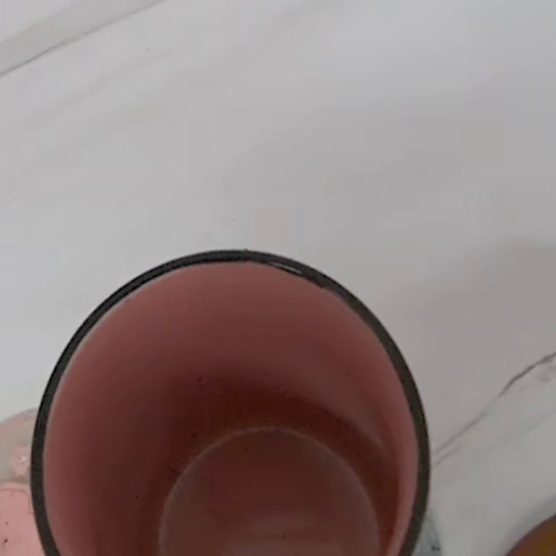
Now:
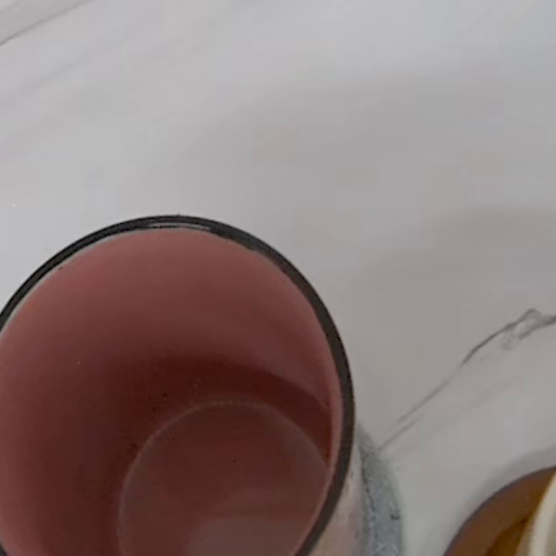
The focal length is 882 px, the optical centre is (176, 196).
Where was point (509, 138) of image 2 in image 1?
[544, 169]
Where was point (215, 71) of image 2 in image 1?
[250, 93]
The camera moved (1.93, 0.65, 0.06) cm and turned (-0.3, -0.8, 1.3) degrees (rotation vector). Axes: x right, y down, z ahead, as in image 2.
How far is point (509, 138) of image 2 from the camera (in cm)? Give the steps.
In image 1: (544, 169)
Lens distortion: small
Corrected for the turn = (544, 169) rotated by (0.3, 0.8, -1.3) degrees = (558, 156)
Shift in x = 558 - 509 = 49 px
Pixels from centre = 558 - 176 = 382 px
Depth = (focal length × move right - pixels from centre × move ahead) / shift = (882 × 1.93 - 382 × 0.06) / 49 = (1702.26 - 22.92) / 49 = 1679.34 / 49 = 34.3 cm
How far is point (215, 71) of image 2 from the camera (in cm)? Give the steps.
In image 1: (250, 93)
Lens distortion: small, but non-square pixels can throw off triangulation
Depth by eye ≈ 38.4 cm
